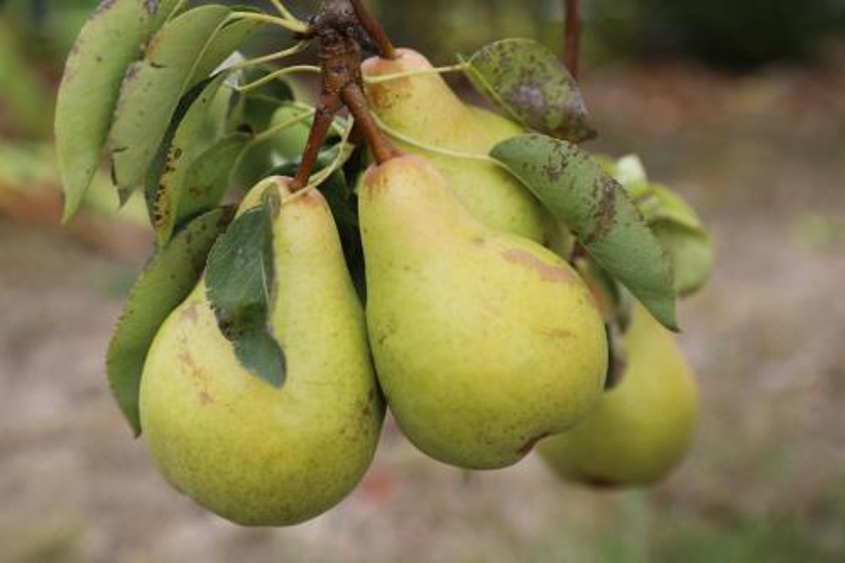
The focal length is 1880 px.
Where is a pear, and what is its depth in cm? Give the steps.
Position in the image: (256, 416)
Edges: (228, 518), (323, 200)
Size in the image = √((323 - 228)² + (518 - 200)²) = 332 px
True size ≈ 9.8 cm
Distance from the camera = focal length × true size / size in the image = 1880 × 9.8 / 332 = 55.5 cm
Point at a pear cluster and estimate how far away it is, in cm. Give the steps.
Position in the image: (414, 335)
Edges: (141, 391), (643, 310)
Size in the image = √((643 - 141)² + (391 - 310)²) = 508 px
True size ≈ 15.2 cm
Distance from the camera = focal length × true size / size in the image = 1880 × 15.2 / 508 = 56.3 cm
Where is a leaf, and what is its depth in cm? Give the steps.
Position in the image: (158, 306)
Edges: (114, 394), (218, 208)
Size in the image = √((218 - 114)² + (394 - 208)²) = 213 px
True size ≈ 6.8 cm
Distance from the camera = focal length × true size / size in the image = 1880 × 6.8 / 213 = 60.0 cm
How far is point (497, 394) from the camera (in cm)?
55.1
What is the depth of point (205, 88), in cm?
56.5
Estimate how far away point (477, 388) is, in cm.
55.0
